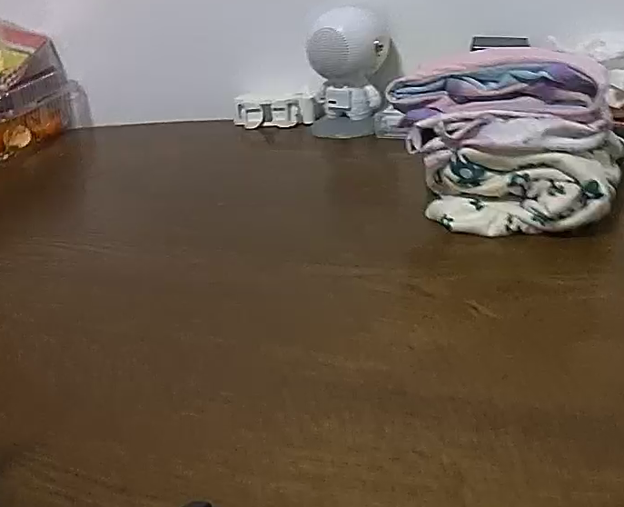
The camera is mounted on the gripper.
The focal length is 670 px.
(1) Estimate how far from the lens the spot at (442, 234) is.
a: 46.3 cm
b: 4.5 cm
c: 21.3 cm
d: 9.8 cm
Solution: a
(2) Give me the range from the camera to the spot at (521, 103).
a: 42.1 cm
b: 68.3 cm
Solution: a
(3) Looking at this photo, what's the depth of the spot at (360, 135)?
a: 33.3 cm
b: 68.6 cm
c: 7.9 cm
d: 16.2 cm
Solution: b
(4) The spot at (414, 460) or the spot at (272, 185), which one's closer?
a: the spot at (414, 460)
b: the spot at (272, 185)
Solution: a
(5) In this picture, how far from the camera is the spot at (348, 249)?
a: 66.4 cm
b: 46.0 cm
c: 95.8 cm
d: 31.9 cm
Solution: b
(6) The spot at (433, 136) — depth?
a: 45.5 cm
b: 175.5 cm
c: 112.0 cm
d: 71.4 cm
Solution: a
